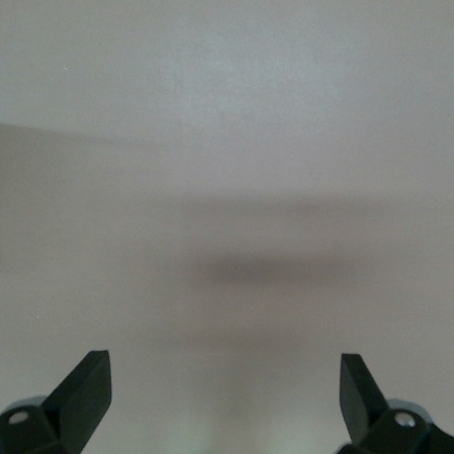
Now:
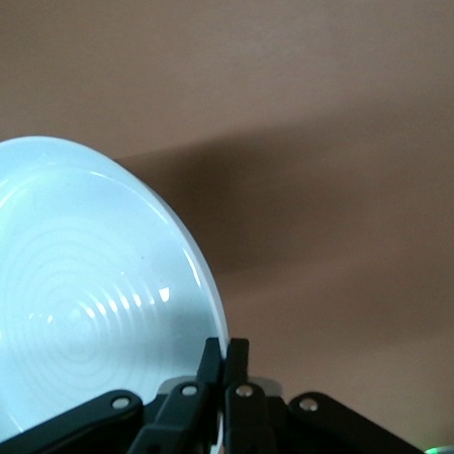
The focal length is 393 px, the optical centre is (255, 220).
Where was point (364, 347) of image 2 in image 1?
[140, 357]
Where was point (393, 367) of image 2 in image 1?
[162, 383]
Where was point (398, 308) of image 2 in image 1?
[177, 329]
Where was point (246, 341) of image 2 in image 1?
on the gripper
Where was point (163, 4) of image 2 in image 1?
[42, 8]
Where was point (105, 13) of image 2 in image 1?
out of view
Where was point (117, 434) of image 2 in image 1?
on the gripper
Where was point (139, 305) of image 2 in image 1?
out of view
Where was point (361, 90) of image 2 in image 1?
[185, 134]
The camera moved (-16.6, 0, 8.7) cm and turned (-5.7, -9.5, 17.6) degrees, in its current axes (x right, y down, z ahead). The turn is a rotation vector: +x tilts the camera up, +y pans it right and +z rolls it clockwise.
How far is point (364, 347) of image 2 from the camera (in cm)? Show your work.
Match in image 1: (140, 357)
Lens distortion: small
Corrected for the turn = (140, 357) rotated by (5.7, 9.5, -17.6) degrees = (247, 329)
Parallax in x = 247 − 364 = -117 px
Pixels from centre = 247 − 255 = -8 px
Depth = (focal length × move right − pixels from centre × move ahead) ÷ parallax = (393 × (-16.6) − (-8) × 8.7) ÷ (-117) = (-6523.8 − (-69.6)) ÷ (-117) = -6454.2 ÷ (-117) = 55.2 cm
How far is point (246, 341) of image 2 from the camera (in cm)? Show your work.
Match in image 1: it moves with the camera, so can't triangulate
Estimated depth ≈ 15.4 cm
